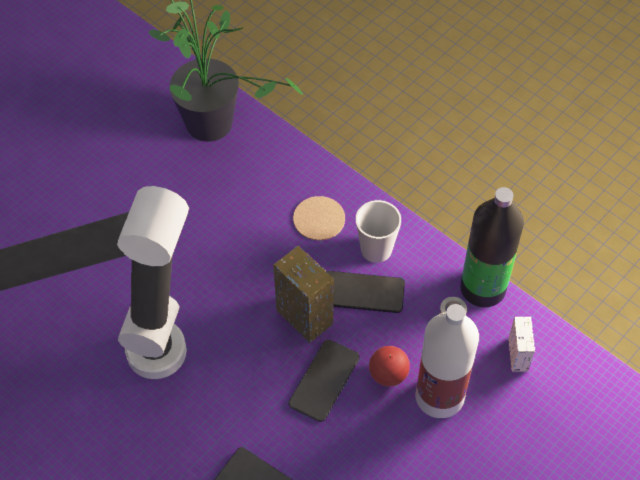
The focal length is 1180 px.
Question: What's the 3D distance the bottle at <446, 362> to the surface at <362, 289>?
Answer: They're about 0.36 metres apart.

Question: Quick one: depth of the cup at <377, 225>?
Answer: The depth is 2.27 metres.

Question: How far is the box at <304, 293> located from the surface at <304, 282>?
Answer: About 0.02 metres, straight-line.

